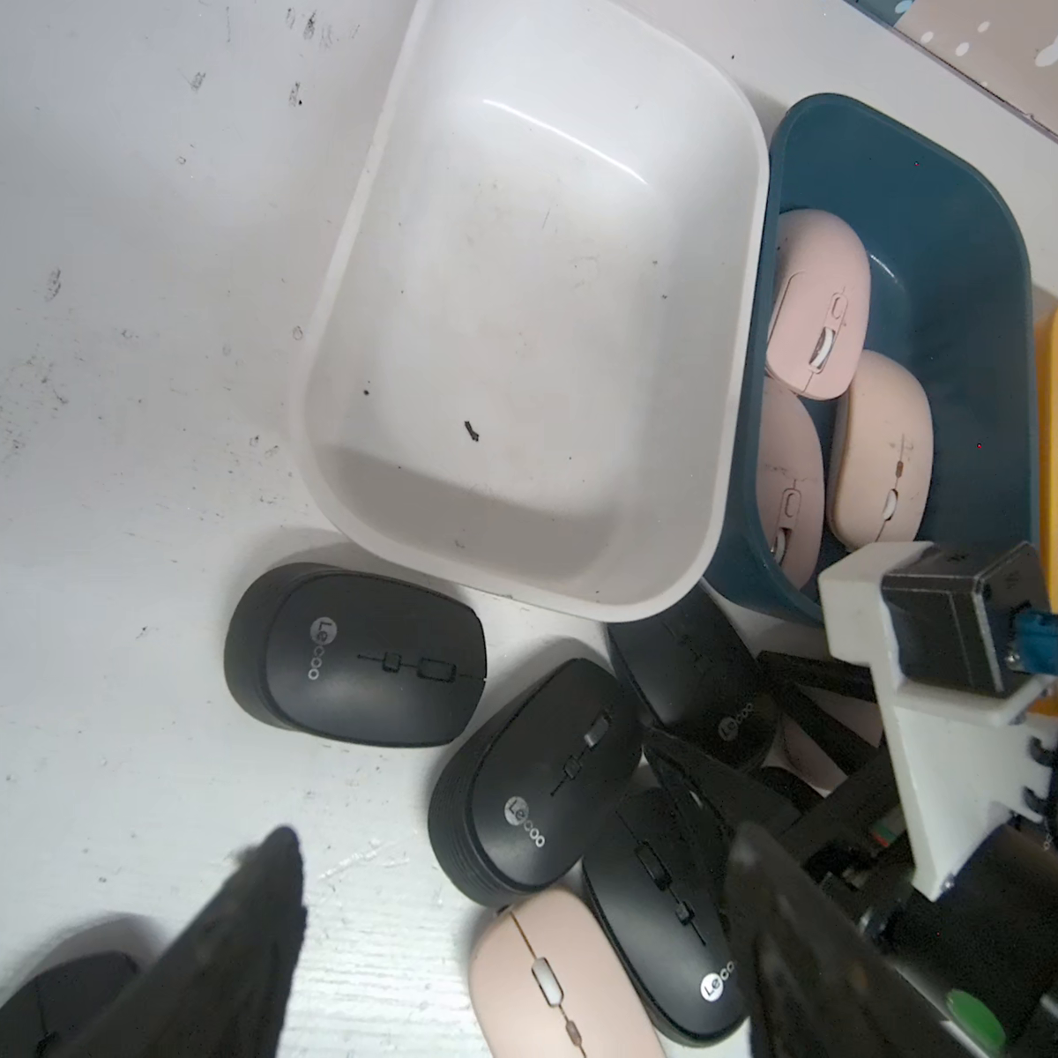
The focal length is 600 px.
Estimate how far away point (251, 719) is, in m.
0.23
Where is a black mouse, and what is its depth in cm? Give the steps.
Position in the image: (530, 784)
Edge pixels: (447, 875), (628, 693)
Size in pixels = √((628 - 447)² + (875 - 693)²) = 257 px
Real size ≈ 9.8 cm
Depth = focal length · real size / size in pixels = 600 · 9.8 / 257 = 22.9 cm
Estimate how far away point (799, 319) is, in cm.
30.5
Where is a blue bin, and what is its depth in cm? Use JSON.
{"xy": [853, 167], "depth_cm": 31.2}
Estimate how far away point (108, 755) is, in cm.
21.1
